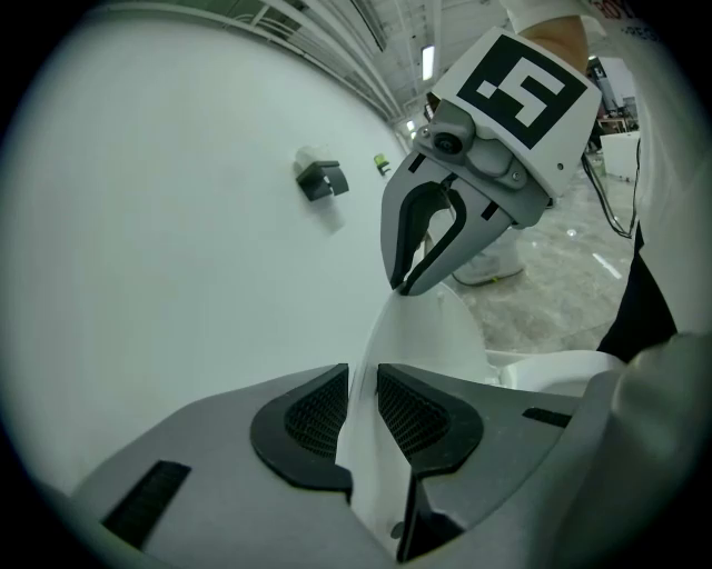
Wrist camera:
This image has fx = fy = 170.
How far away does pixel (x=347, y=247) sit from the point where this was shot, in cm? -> Depth: 69.5 centimetres.
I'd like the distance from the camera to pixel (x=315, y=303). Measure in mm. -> 487 millimetres from the camera.
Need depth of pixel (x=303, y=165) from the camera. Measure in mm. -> It's roughly 522 millimetres from the lens.
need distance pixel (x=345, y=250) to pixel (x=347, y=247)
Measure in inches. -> Straight line: 1.1 inches.
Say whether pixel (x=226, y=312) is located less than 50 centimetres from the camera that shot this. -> yep
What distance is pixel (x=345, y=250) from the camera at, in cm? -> Close to 67.6 centimetres.
